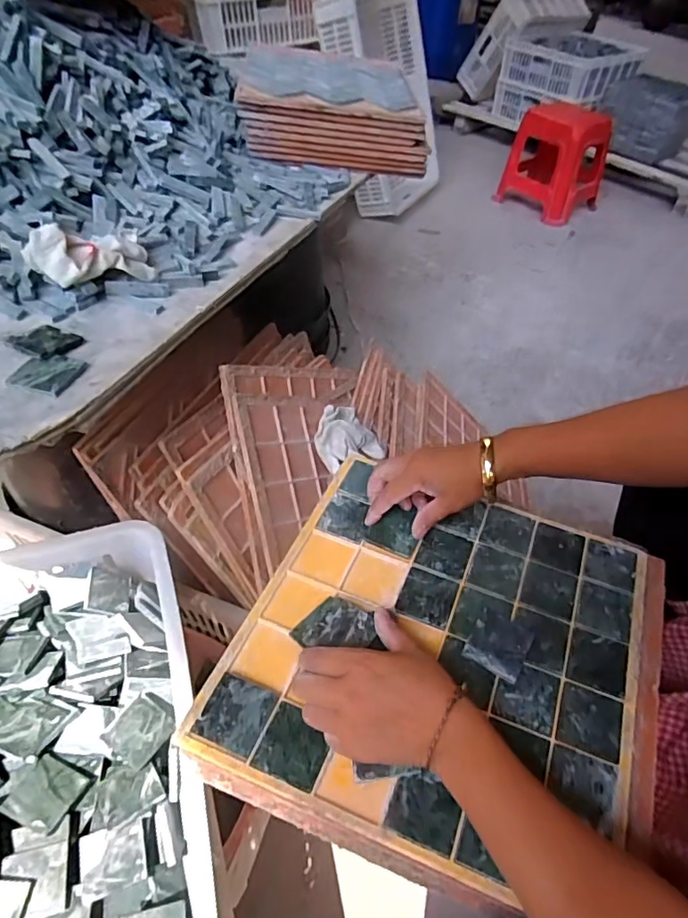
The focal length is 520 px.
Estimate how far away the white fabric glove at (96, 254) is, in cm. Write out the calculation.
Edges: (22, 250), (155, 269)
True size ≈ 13.8 cm
Apparent size = √((155 - 22)² + (269 - 250)²) = 134 px
Distance from the camera = focal length × true size / apparent size = 520 × 13.8 / 134 = 53.6 cm
